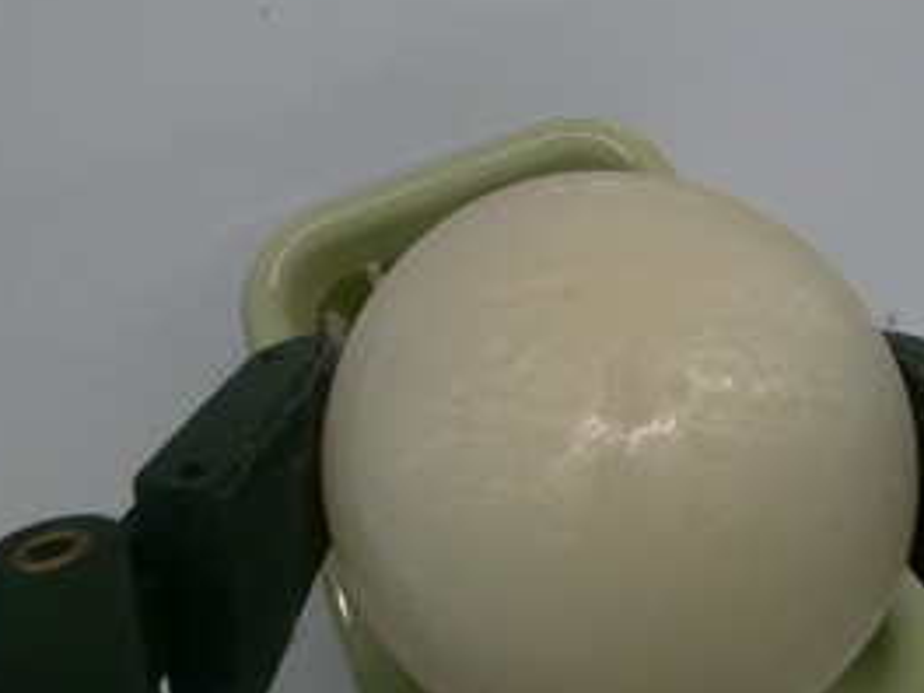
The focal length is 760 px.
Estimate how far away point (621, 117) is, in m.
0.188
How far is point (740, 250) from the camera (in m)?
0.082
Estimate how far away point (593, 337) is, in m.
0.075
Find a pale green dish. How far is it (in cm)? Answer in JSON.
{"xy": [327, 257], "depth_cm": 14.3}
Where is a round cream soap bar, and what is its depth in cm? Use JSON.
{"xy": [621, 467], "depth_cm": 7.1}
